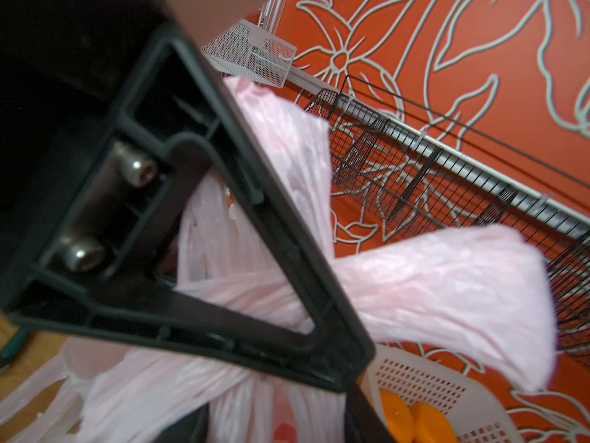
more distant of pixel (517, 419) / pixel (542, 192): Pixel (517, 419)
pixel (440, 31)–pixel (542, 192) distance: 305 mm
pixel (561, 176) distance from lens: 425 mm
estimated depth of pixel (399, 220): 559 mm
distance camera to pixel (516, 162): 444 mm
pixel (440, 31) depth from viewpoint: 454 mm
